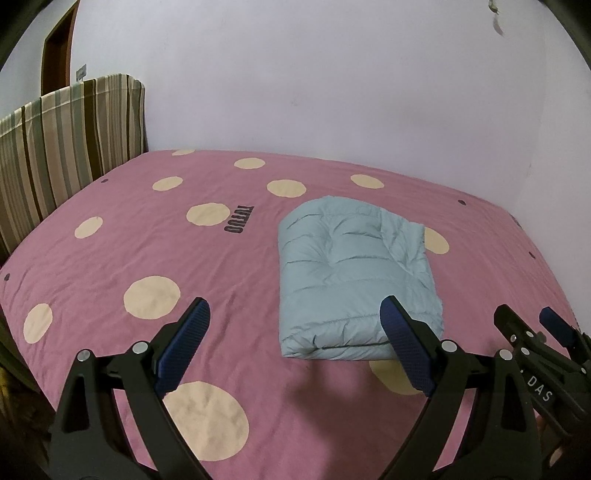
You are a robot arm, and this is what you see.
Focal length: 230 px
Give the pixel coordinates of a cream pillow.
There isn't a cream pillow in this view.
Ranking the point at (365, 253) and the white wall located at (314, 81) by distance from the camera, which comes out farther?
The white wall located at (314, 81).
